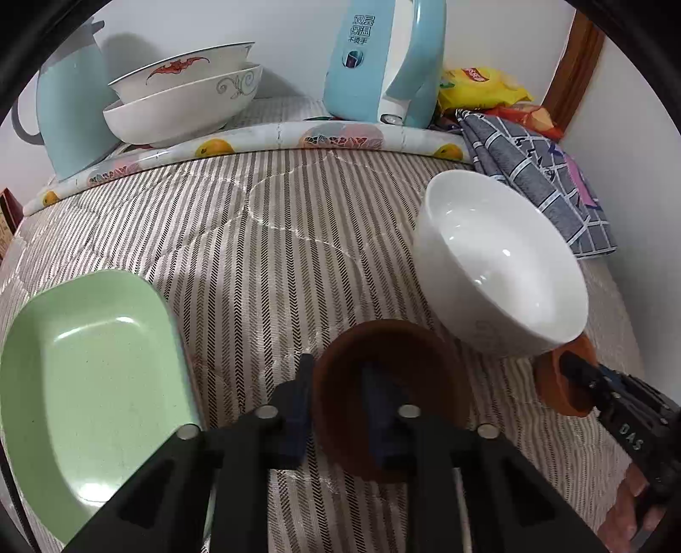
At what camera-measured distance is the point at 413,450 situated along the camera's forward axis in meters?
0.062

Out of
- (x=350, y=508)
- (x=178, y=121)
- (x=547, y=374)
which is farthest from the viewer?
(x=178, y=121)

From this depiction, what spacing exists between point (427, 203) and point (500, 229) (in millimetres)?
86

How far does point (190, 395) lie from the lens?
0.266ft

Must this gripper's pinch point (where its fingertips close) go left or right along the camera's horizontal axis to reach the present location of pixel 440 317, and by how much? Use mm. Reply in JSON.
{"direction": "right", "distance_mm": 53}

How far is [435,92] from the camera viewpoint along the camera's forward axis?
0.749 feet

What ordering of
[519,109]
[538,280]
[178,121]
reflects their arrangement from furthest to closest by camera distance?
[519,109] → [178,121] → [538,280]

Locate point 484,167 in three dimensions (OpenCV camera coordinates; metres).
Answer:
(0.156, -0.135, 0.218)

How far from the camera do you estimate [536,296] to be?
5.43 inches

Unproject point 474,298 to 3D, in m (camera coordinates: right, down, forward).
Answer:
(0.055, 0.001, 0.094)

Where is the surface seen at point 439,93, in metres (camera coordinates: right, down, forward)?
(0.141, -0.277, 0.256)

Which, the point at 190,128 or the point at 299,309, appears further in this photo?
the point at 190,128

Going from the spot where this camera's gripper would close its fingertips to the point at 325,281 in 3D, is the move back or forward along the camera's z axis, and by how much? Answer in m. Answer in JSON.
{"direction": "forward", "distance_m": 0.026}

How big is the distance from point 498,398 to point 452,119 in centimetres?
35.2

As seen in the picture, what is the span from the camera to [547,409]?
0.421 feet

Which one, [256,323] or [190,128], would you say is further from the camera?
[190,128]

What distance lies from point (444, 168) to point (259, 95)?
29.7 cm

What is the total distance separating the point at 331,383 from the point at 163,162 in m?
0.253

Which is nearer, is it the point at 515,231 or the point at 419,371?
the point at 419,371

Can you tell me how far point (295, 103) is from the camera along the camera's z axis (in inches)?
11.73

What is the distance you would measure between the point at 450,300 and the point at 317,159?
18.4 centimetres

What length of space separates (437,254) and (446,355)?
4.6cm

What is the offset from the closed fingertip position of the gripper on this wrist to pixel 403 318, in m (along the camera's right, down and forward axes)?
(0.040, -0.022, 0.020)

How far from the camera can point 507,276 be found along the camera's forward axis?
0.155 m

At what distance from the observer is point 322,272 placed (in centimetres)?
15.9

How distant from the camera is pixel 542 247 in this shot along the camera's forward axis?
5.51 inches

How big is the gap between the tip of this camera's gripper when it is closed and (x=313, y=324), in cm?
2.5
